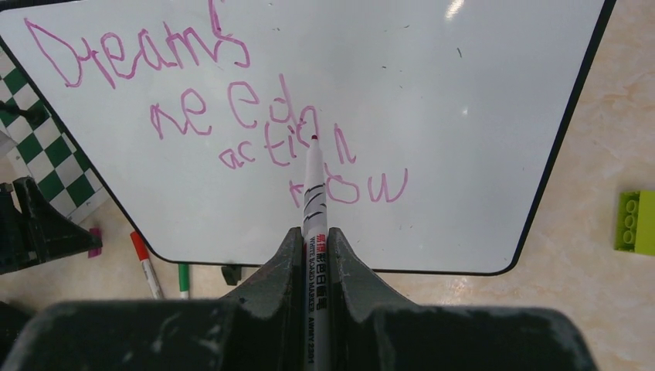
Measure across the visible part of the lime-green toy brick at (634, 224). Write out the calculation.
Actual size ≈ 6.3 cm
Endpoints: (634, 192), (634, 252)
Size in the image = 252 - 192 = 60 px
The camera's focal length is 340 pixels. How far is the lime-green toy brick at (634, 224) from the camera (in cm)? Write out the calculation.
Distance = focal length * actual size / size in the image = 340 * 6.3 / 60 = 35.7 cm
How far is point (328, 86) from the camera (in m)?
0.239
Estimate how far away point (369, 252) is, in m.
0.356
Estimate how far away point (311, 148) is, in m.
0.168
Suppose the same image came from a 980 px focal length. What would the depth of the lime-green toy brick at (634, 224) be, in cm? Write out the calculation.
Distance = focal length * actual size / size in the image = 980 * 6.3 / 60 = 102.9 cm
